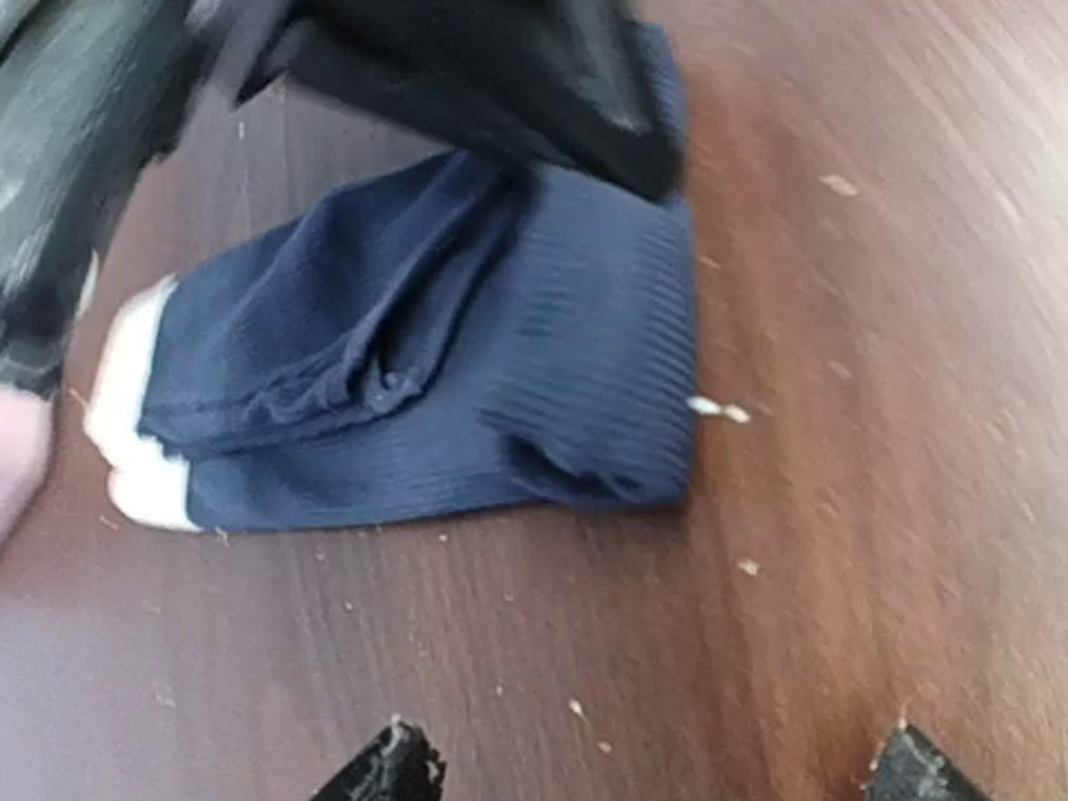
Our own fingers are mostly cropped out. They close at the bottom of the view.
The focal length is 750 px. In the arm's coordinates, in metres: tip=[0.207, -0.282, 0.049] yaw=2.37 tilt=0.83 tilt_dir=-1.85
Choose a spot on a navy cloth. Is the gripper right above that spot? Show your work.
Navy cloth: pixel (461, 337)
Going straight down, the gripper lands at: (745, 727)
Gap right in the picture ~ -0.060 m
Gap up in the picture ~ 0.080 m
Picture right, in the arm's axes = (cos(yaw), sin(yaw)) = (cos(2.37), sin(2.37)) = (-0.717, 0.697)
Picture up, in the arm's axes = (-sin(yaw), cos(yaw)) = (-0.697, -0.717)
Move = gap right * picture right + gap up * picture up = -0.060 * (-0.717, 0.697) + 0.080 * (-0.697, -0.717) = (-0.013, -0.099) m
New position = tip + move = (0.207, -0.282) + (-0.013, -0.099) = (0.194, -0.381) m
Length of the move = sqrt((-0.013)**2 + (-0.099)**2) = 0.100 m
Lined up (within 0.02 m)? 0.100 >= 0.02, so no
